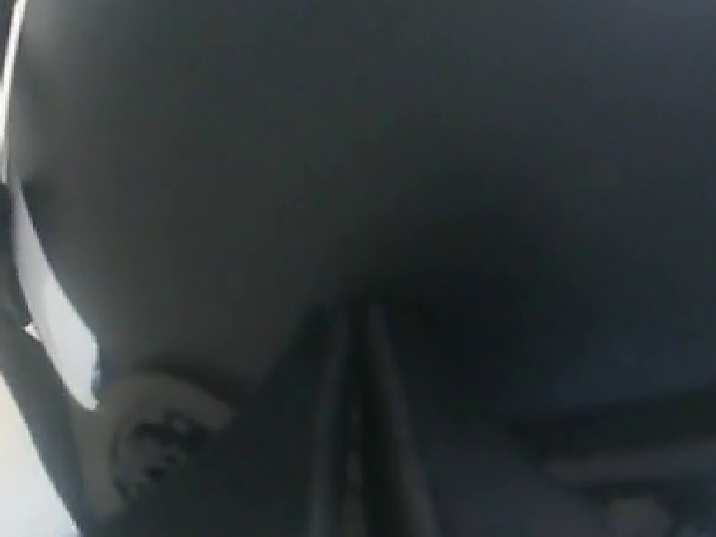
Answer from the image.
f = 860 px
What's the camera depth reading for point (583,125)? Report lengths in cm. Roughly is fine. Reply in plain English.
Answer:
The distance from the camera to point (583,125) is 11 cm.
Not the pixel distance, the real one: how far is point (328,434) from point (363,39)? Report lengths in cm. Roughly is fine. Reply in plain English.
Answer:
Measured in 3D, the distance from point (328,434) to point (363,39) is 6 cm.
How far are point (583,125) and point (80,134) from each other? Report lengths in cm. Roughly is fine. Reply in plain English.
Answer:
A string stretched from point (583,125) to point (80,134) would measure 8 cm.
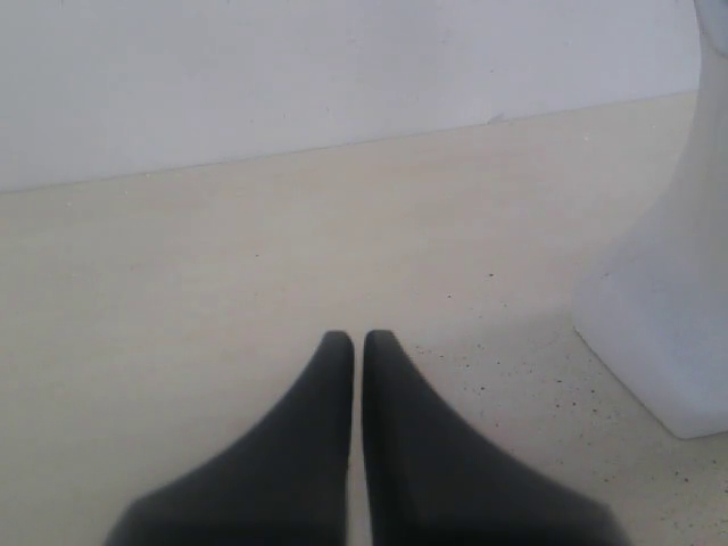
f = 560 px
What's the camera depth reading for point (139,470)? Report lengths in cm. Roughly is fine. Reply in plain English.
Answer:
The distance from the camera to point (139,470) is 32 cm.
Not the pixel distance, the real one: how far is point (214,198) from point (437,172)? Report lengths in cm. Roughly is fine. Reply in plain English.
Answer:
Measured in 3D, the distance from point (214,198) to point (437,172) is 24 cm.
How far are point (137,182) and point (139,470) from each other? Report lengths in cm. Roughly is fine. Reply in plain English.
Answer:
A string stretched from point (137,182) to point (139,470) would measure 40 cm.
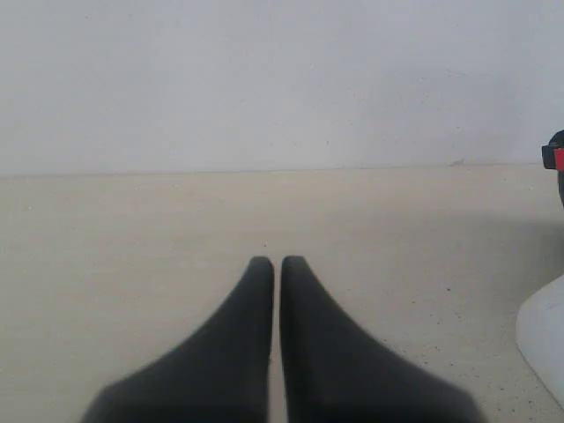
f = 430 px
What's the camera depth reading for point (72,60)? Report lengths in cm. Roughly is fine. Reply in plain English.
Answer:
The distance from the camera to point (72,60) is 60 cm.
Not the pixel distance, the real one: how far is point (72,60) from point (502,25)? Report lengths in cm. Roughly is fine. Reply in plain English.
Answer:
Measured in 3D, the distance from point (72,60) to point (502,25) is 60 cm.
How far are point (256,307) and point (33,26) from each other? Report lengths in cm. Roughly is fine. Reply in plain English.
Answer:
A string stretched from point (256,307) to point (33,26) would measure 63 cm.
